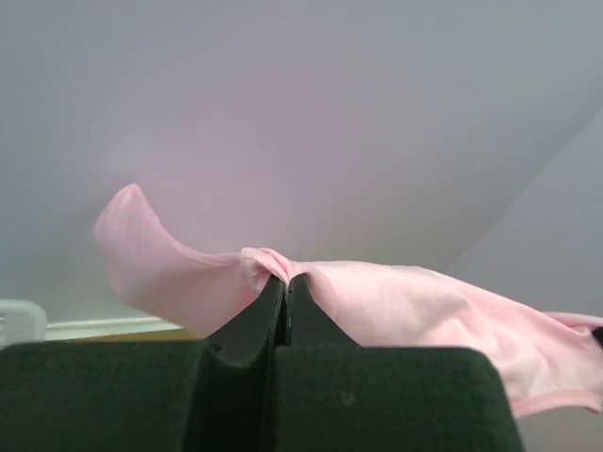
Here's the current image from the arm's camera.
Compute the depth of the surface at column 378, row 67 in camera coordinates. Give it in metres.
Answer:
~0.47 m
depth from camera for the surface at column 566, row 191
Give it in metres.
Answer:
~0.74 m
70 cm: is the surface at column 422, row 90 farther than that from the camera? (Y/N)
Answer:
N
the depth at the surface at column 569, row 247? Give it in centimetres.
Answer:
~74 cm
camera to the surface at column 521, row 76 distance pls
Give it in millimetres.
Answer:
~569 mm
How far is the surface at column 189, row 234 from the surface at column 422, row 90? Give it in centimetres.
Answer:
~41 cm
